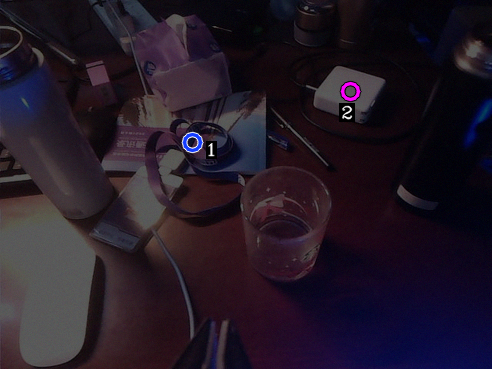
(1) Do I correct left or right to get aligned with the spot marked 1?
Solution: left
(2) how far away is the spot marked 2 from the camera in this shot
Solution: around 0.485 meters
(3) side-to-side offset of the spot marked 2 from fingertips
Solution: right by 0.140 meters
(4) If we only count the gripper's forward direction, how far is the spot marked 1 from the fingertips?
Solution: around 0.358 meters
